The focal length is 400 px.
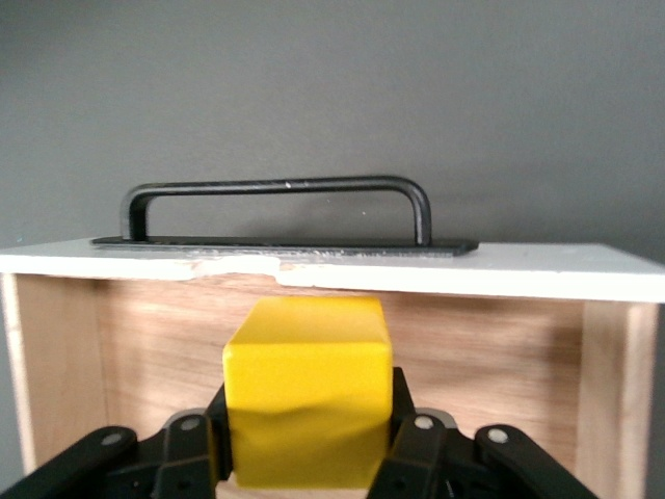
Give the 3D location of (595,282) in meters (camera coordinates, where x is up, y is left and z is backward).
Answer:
(-0.010, -0.087, -0.132)

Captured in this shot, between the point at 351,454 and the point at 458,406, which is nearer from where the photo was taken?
the point at 351,454

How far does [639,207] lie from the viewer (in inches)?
10.65

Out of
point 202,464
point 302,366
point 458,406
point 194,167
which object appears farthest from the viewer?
point 194,167

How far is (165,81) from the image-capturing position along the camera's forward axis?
1.113ft

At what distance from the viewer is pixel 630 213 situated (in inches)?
10.73

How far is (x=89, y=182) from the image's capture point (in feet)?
1.25

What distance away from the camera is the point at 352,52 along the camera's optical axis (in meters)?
0.30

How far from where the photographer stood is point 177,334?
0.27 metres

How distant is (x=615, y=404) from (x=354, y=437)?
125mm

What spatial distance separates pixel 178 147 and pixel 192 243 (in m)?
0.18

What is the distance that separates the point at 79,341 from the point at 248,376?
0.21 meters

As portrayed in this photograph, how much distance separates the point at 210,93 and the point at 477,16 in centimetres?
21.1

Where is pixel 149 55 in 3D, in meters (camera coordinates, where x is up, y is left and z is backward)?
(0.166, 0.158, -0.339)

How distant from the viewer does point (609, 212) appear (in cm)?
27.5

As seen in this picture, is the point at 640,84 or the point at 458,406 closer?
the point at 458,406

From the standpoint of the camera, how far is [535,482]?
89 millimetres

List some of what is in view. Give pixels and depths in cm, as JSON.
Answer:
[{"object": "handle", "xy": [275, 187], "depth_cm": 20.5}, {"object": "block", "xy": [309, 389], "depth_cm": 11.8}]
